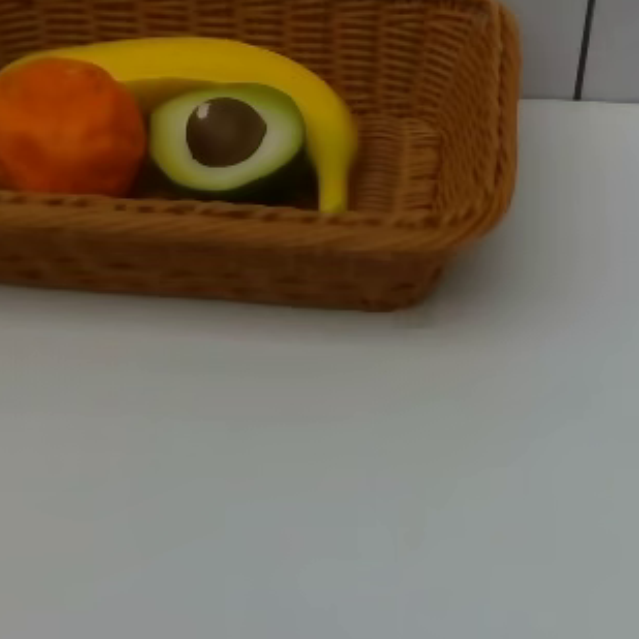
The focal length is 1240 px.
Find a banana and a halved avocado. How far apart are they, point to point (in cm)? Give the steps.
Banana: at (158, 67), depth ≈ 60.3 cm
Halved avocado: at (226, 143), depth ≈ 55.6 cm
Difference across the image ≈ 6.1 cm
Depth difference = 60.3 - 55.6 = 4.7 cm
Straight-line distance = sqrt(difference across the image^2 + depth difference^2) = sqrt(6.1^2 + 4.7^2) = 7.7 cm
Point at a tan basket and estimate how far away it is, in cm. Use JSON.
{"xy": [420, 61], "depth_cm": 63.4}
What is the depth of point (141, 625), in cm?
44.8
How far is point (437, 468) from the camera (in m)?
0.50
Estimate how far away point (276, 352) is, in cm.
54.6
